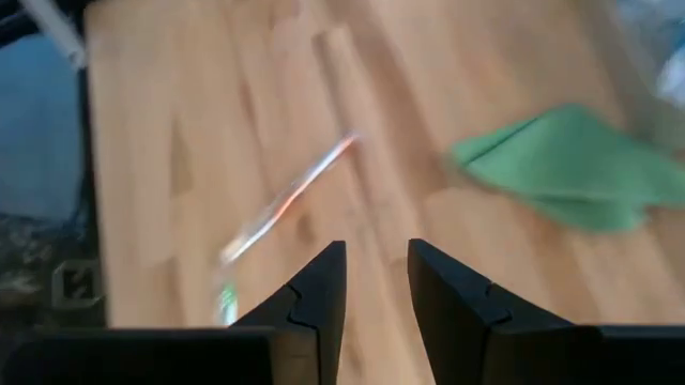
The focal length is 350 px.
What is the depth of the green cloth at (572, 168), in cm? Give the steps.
Real span ≈ 9.7 cm
Edges: (549, 214), (598, 119)
Apparent span = √((598 - 549)² + (214 - 119)²) = 107 px
Distance = focal length · real span / apparent span = 350 · 9.7 / 107 = 31.7 cm
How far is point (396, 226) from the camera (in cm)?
34.0
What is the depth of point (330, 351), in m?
0.072
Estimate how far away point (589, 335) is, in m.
0.036
